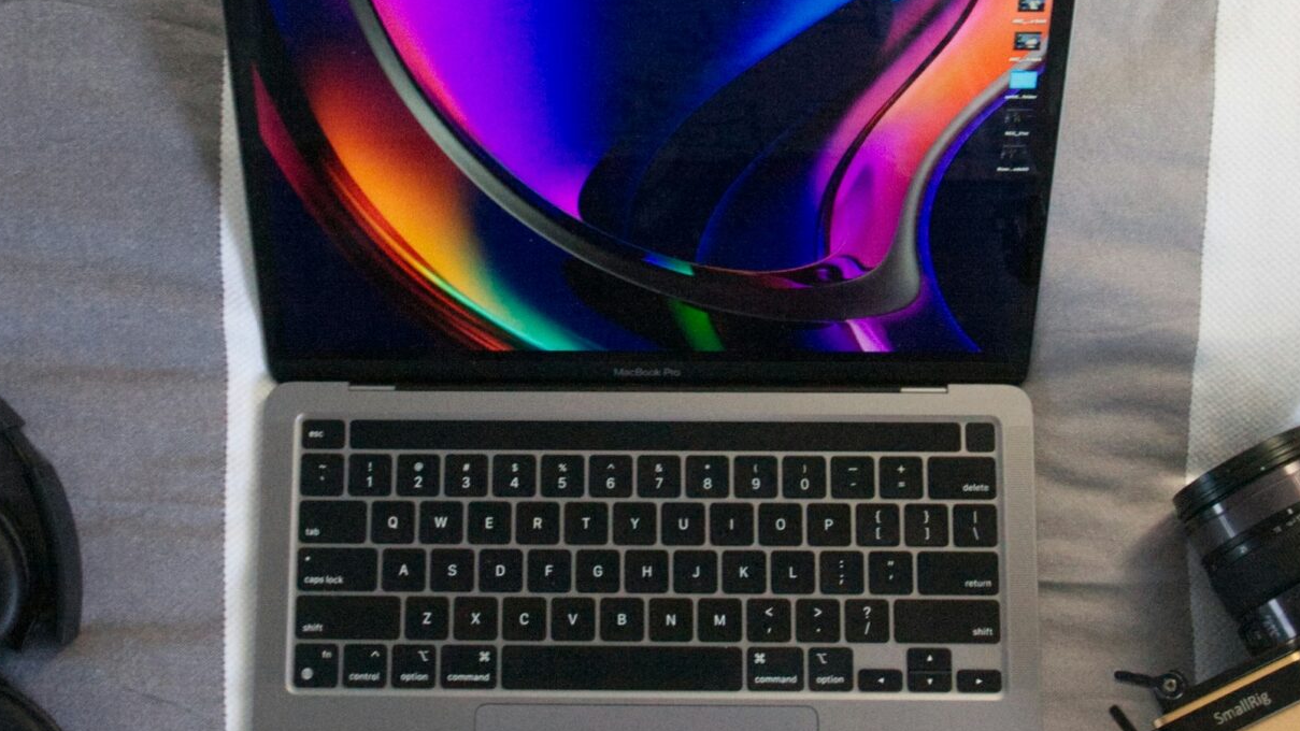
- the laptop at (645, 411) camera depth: 798 mm.
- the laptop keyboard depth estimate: 792 mm.
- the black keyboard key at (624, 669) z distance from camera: 786 mm.
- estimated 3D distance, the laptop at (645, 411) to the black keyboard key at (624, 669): 99 mm.
